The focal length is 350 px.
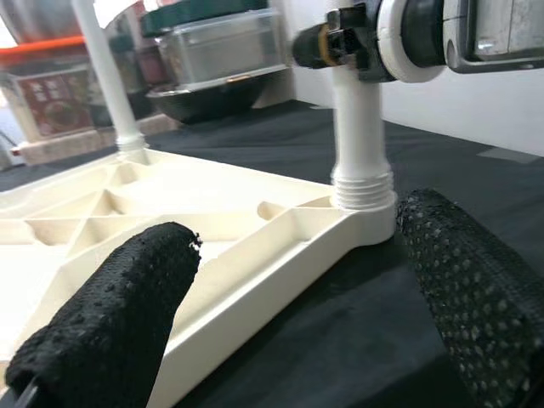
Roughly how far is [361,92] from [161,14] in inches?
29.49

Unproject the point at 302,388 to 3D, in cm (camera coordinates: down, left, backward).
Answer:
(9.6, -1.4, -17.6)

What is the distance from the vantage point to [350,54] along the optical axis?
0.210m

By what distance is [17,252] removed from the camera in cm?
36.4

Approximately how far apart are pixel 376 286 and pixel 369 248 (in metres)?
0.044

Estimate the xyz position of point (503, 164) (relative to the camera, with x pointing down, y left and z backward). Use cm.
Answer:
(-3.8, -25.0, -38.0)

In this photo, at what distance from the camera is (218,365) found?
19.6 cm

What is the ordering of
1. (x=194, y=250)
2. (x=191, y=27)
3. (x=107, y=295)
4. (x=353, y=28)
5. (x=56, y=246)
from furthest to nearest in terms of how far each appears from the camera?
(x=191, y=27), (x=56, y=246), (x=353, y=28), (x=194, y=250), (x=107, y=295)

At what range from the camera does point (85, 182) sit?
1.709 ft

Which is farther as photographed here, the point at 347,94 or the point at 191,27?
the point at 191,27

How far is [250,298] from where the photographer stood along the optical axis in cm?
20.2

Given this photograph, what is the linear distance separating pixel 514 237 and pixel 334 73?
7.10 inches

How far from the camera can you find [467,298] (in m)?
0.069

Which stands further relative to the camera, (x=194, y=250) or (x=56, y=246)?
(x=56, y=246)

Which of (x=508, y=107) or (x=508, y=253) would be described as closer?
(x=508, y=253)

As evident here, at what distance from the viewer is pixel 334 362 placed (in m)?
0.186

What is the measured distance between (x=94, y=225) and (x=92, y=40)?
32.3 centimetres

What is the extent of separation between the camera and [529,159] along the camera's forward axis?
38.3cm

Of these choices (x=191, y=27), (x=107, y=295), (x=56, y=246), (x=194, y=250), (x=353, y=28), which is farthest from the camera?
(x=191, y=27)

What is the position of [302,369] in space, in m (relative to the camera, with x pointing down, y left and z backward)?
(0.092, -0.014, -0.186)

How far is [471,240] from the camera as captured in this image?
73 millimetres

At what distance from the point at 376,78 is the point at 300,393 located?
184 millimetres

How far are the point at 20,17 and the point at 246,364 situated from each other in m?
1.200
